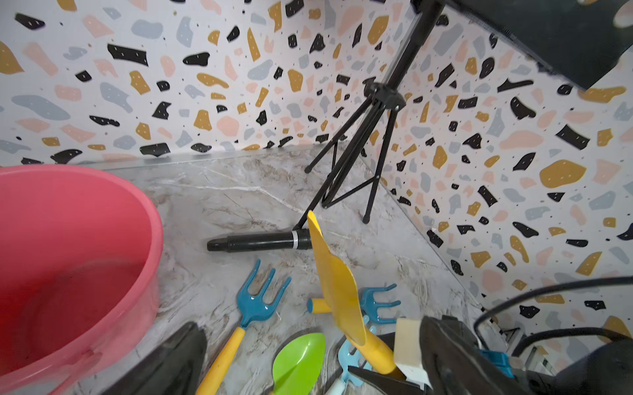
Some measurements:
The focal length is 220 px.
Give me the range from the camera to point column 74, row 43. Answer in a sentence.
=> The camera is separated from point column 74, row 43 by 339 millimetres.
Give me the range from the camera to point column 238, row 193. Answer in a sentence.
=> The camera is separated from point column 238, row 193 by 531 millimetres.
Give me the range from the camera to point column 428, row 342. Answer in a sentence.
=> The camera is separated from point column 428, row 342 by 88 millimetres.
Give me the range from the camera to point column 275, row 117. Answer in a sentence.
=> The camera is separated from point column 275, row 117 by 624 millimetres.
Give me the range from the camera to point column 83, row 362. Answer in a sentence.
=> The camera is separated from point column 83, row 362 by 180 millimetres.
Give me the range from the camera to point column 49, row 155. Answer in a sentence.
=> The camera is separated from point column 49, row 155 by 422 millimetres.
